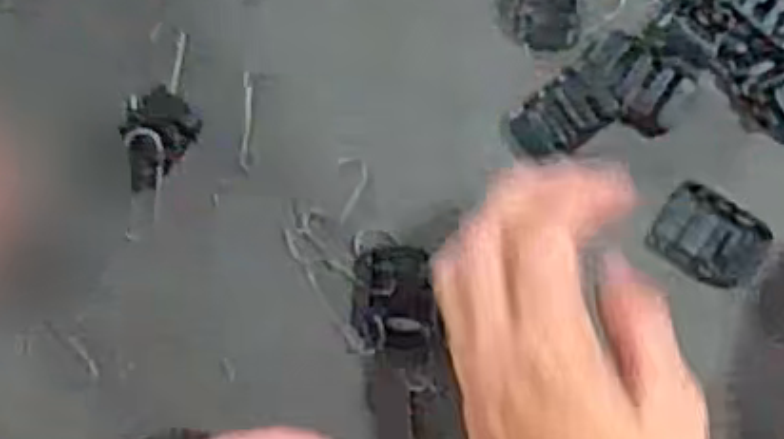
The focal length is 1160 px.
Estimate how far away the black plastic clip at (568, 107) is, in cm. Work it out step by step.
Edge pixels: (517, 150), (599, 87)
True size: about 3.8 cm
Apparent size = sqrt((599 - 517)^2 + (150 - 87)^2) = 103 px
Distance from the camera = focal length * true size / apparent size = 1160 * 3.8 / 103 = 42.8 cm
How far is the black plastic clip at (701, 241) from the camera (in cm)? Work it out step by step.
Edge pixels: (660, 206), (761, 269)
True size: about 4.2 cm
Apparent size = sqrt((761 - 660)^2 + (269 - 206)^2) = 119 px
Distance from the camera = focal length * true size / apparent size = 1160 * 4.2 / 119 = 40.9 cm
